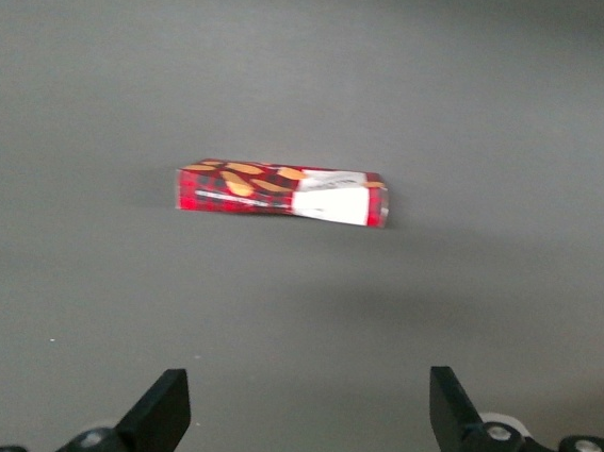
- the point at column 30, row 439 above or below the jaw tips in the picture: below
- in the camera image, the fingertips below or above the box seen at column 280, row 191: below
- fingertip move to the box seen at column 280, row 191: 0.044 metres left; 0.057 metres up; 0.278 metres forward
